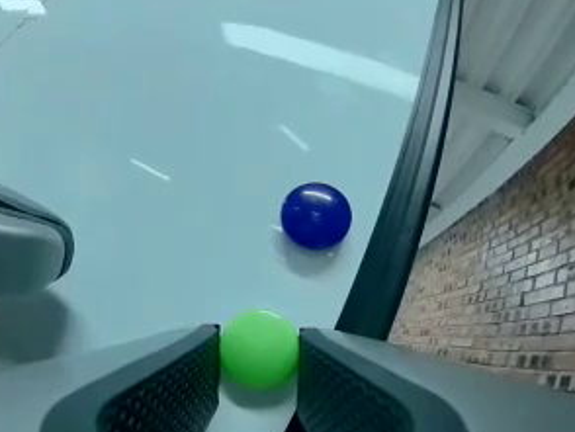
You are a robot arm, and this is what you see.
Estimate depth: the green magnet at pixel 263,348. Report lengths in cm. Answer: around 11.0 cm
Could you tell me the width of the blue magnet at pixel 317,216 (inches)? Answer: around 1.1 in
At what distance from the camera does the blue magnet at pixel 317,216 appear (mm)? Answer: around 117 mm
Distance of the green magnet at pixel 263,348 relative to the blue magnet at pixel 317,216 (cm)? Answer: around 5.8 cm
